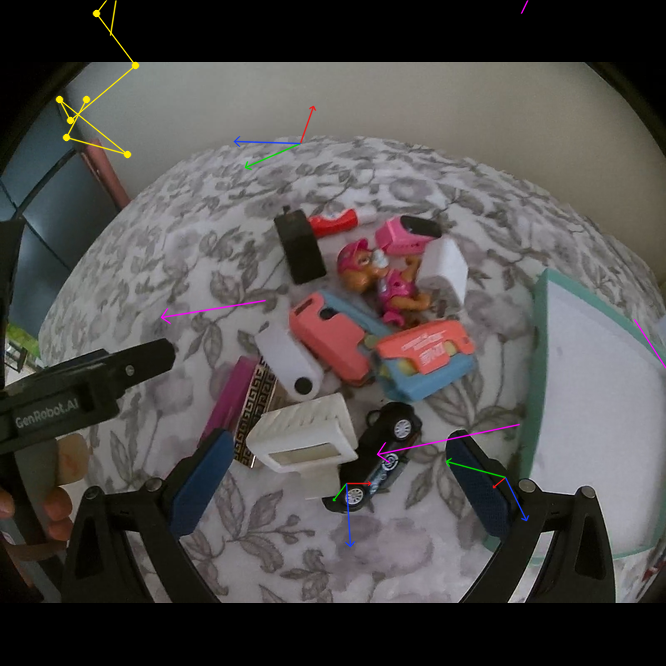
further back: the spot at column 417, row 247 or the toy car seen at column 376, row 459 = the spot at column 417, row 247
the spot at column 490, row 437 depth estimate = 0.15 m
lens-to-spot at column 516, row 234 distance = 0.22 m
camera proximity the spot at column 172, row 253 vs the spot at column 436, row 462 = the spot at column 436, row 462
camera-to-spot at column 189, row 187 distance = 0.37 m
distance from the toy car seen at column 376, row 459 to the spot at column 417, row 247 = 0.16 m
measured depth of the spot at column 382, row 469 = 0.13 m
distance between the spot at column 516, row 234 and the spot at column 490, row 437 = 0.24 m
